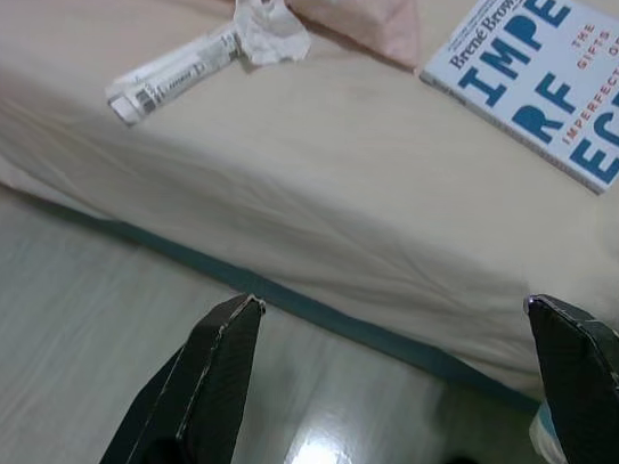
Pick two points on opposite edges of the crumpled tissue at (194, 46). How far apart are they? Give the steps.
Physical size: about 16.1 cm
Edge pixels: (121, 76), (288, 10)
Size in the image = sqrt((288 - 121)^2 + (76 - 10)^2) = 180 px
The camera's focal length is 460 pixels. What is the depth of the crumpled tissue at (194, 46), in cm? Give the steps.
Depth = focal length * physical size / size in the image = 460 * 16.1 / 180 = 41.1 cm
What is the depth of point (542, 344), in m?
0.11
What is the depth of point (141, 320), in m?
0.76
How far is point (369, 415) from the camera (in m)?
0.73
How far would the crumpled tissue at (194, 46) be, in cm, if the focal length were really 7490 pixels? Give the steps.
Depth = focal length * physical size / size in the image = 7490 * 16.1 / 180 = 669.9 cm
